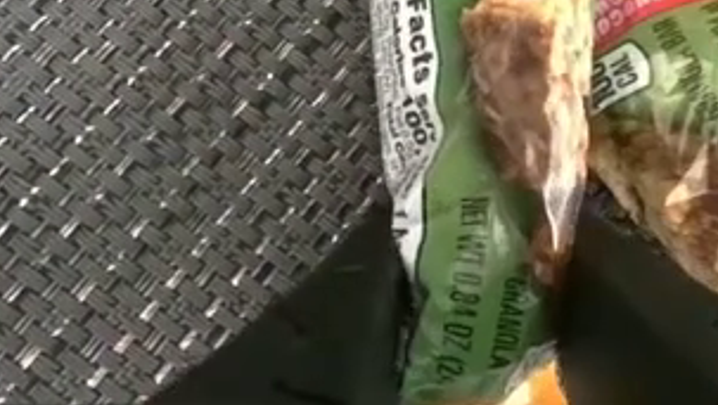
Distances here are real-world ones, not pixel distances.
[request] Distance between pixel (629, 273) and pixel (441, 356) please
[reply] ~2.3 cm
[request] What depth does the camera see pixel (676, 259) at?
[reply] ~10.0 cm
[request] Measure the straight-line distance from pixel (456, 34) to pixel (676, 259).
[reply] ~4.3 cm
